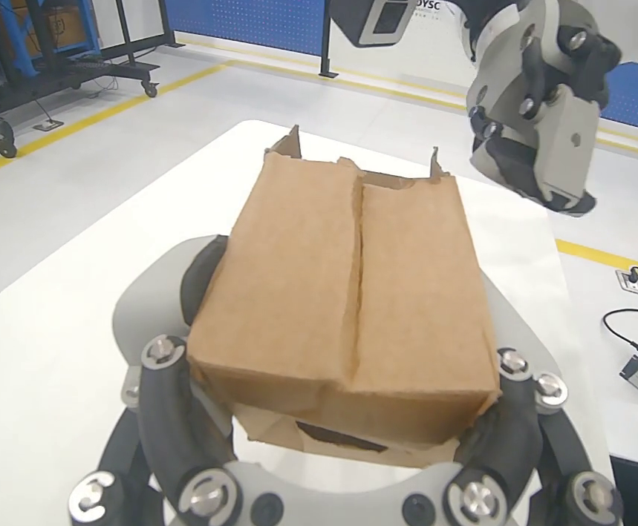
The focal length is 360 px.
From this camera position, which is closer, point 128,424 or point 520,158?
point 128,424

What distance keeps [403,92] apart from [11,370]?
10.123 ft

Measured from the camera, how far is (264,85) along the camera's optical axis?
273.1cm

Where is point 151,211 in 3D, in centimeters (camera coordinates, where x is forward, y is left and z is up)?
(47.5, 21.8, 6.7)

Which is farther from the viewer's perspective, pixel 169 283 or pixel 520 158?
pixel 520 158

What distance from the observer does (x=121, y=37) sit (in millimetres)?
2870

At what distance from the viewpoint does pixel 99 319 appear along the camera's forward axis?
1.141 ft

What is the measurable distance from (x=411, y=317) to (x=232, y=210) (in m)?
0.440

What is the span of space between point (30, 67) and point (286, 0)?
1845mm

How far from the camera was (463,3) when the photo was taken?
8.23 inches

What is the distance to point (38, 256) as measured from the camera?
4.125 ft

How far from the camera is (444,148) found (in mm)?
2166

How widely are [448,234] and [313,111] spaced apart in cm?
254.1

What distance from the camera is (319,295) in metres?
0.090

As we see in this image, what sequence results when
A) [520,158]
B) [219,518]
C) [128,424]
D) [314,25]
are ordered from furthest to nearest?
[314,25] > [520,158] > [128,424] > [219,518]

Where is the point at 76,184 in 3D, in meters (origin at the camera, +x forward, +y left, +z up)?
(1.598, 1.058, 0.344)

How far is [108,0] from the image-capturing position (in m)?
2.661

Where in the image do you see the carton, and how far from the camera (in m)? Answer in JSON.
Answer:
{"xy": [347, 280], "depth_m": 0.092}
